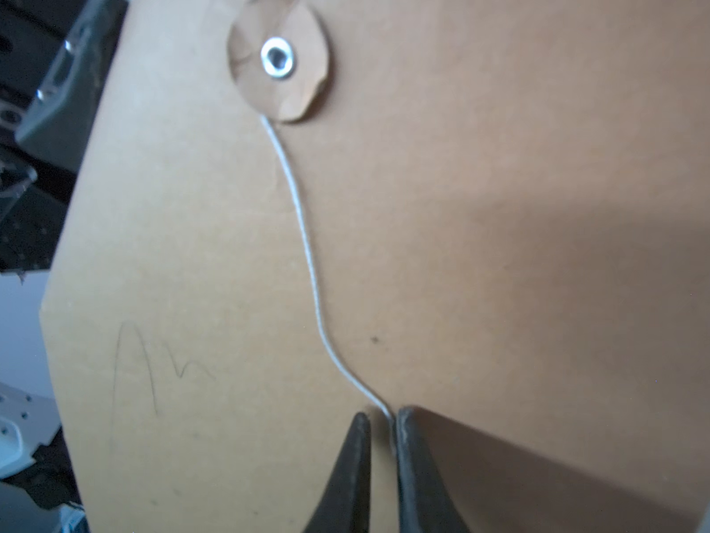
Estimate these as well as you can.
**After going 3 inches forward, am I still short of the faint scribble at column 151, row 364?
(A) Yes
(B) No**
B

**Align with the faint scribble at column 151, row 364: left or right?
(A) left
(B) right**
A

